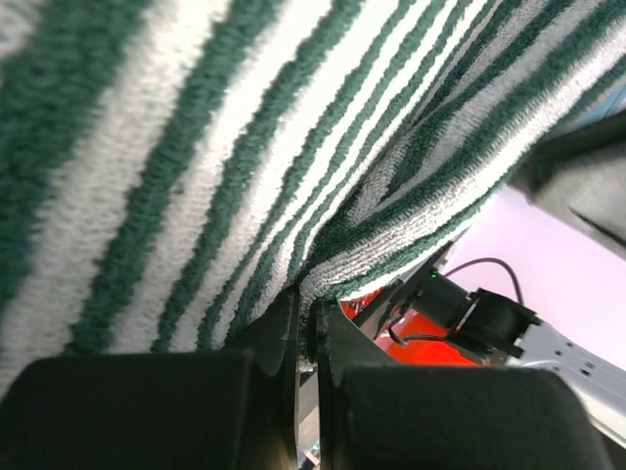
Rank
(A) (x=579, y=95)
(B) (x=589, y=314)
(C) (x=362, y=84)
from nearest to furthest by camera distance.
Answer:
(C) (x=362, y=84), (A) (x=579, y=95), (B) (x=589, y=314)

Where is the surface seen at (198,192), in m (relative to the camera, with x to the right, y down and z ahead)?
(-0.026, -0.010, 0.085)

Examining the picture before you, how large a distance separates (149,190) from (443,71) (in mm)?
104

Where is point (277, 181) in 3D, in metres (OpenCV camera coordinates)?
(-0.010, -0.015, 0.098)

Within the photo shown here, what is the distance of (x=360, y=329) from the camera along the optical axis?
0.091m

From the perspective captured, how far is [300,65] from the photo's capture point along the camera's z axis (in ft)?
0.275

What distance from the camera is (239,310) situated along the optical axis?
0.375 feet

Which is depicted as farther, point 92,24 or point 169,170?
point 169,170

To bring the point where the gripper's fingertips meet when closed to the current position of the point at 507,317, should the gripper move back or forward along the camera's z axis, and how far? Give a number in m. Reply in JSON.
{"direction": "forward", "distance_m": 0.316}

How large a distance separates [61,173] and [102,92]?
0.015 m

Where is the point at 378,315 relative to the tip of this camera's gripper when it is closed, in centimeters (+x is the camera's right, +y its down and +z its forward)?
(7.2, 6.6, 27.3)

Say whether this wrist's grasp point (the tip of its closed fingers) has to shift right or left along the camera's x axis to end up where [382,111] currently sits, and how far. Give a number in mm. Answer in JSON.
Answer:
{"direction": "right", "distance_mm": 23}

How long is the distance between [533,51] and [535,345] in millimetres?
414

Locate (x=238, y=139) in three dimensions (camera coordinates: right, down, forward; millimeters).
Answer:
(-17, -22, 84)

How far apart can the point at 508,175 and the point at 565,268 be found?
0.695 m

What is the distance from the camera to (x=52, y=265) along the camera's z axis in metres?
0.071

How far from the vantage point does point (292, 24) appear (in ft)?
0.251

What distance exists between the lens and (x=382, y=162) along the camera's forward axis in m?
0.136

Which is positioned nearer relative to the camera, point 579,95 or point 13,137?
point 13,137

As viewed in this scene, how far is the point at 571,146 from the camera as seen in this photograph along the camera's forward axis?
0.131m

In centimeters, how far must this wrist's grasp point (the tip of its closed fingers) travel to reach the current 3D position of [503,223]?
70.7

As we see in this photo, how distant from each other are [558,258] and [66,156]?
81.0cm

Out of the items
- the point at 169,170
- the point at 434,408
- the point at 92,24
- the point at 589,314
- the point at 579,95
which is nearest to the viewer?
the point at 434,408

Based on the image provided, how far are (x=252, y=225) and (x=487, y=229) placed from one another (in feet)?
2.507

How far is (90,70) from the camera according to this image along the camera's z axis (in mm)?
59

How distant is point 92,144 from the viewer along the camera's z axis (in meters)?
0.064

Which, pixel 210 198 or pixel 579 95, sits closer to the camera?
pixel 210 198
